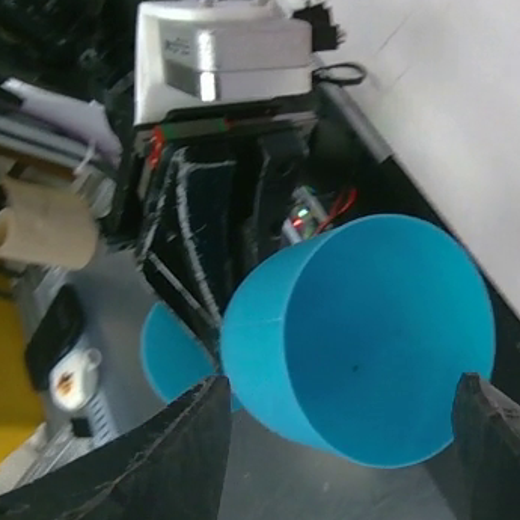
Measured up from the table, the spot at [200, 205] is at 28.5 cm.
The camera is 44.7 cm above the table.
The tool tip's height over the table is 33.0 cm.
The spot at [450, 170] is 0.0 cm above the table.
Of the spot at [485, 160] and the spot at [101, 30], the spot at [101, 30] is higher.
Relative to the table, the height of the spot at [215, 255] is 26.7 cm.
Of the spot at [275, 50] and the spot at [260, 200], the spot at [260, 200] is lower.
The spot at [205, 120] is 29.2 cm above the table.
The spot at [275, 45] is 30.9 cm above the table.
